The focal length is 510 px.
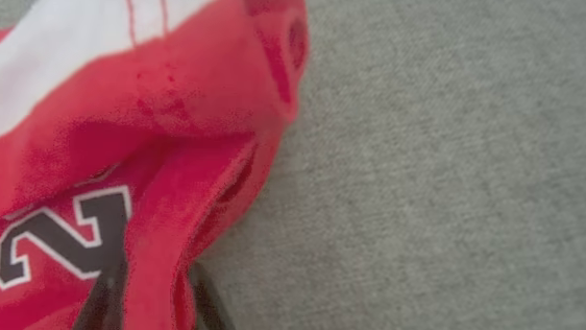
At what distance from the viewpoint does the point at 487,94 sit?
0.119 meters

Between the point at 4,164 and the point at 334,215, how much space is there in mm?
65

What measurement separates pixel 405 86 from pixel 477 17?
26 mm

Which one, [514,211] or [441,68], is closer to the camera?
[514,211]

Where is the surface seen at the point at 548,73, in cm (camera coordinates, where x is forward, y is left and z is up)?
(12.2, -5.1, 1.7)

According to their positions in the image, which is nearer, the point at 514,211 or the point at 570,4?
the point at 514,211

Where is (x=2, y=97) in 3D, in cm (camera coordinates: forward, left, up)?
(9.2, 5.5, 1.4)

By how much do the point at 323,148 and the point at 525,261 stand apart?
0.136 ft

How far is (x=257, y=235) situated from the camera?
3.90 inches

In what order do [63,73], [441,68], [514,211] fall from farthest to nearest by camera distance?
[441,68]
[514,211]
[63,73]

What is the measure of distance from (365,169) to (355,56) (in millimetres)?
31

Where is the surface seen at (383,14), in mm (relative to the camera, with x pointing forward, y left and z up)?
(134, -20, 34)

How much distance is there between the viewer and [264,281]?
0.307 ft

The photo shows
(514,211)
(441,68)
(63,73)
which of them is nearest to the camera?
(63,73)

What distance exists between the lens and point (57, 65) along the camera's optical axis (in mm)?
84

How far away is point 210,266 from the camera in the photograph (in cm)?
9.5

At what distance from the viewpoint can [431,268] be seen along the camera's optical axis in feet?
0.315

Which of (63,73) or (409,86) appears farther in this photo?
(409,86)

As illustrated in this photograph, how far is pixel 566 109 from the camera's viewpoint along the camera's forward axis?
0.383 ft

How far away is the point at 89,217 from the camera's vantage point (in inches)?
3.76

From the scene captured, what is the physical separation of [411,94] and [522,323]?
0.051 metres

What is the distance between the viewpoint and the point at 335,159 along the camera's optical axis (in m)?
0.109
